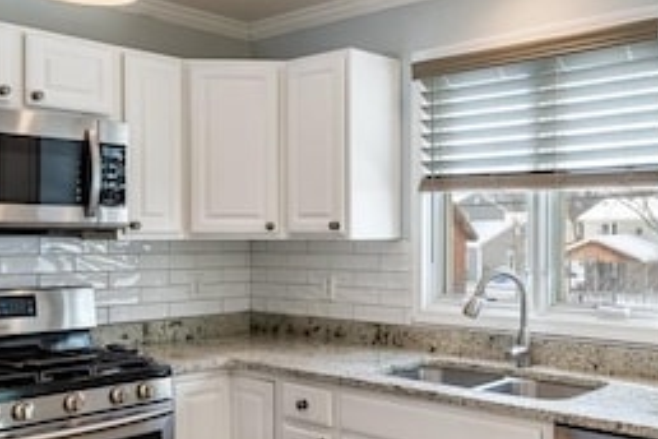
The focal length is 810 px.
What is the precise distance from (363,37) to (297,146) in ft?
2.01

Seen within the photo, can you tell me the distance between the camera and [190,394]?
316cm

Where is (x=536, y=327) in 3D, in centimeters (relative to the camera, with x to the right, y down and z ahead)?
(79, 41, 299)

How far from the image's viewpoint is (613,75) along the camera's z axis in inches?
110

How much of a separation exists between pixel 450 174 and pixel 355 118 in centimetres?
45

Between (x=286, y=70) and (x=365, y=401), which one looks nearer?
(x=365, y=401)

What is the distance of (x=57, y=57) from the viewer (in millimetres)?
3141

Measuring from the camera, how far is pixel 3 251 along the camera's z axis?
10.8 feet

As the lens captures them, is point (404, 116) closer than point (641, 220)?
No

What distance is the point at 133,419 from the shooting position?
286 cm

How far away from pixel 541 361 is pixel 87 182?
180 centimetres

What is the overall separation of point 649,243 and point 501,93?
32.8 inches

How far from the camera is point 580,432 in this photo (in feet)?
7.14

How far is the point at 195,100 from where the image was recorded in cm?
355

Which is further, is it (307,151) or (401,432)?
(307,151)

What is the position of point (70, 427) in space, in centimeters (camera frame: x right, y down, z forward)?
(-83, 68, 271)

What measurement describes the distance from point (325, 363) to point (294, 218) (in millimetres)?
695

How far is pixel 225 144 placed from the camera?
11.7 feet

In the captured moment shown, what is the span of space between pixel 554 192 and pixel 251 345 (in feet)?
4.95

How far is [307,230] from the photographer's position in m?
3.44

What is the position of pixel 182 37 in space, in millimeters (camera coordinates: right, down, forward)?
(-681, -865, 3967)
